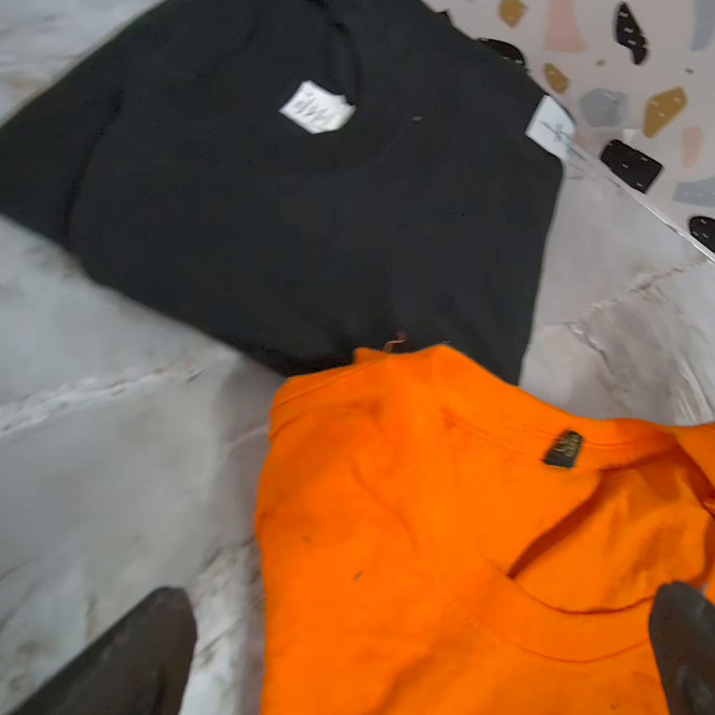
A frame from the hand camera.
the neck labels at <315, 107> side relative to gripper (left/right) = left
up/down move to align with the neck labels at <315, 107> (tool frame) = up: 3.2 in
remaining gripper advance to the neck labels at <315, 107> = 8.1 in
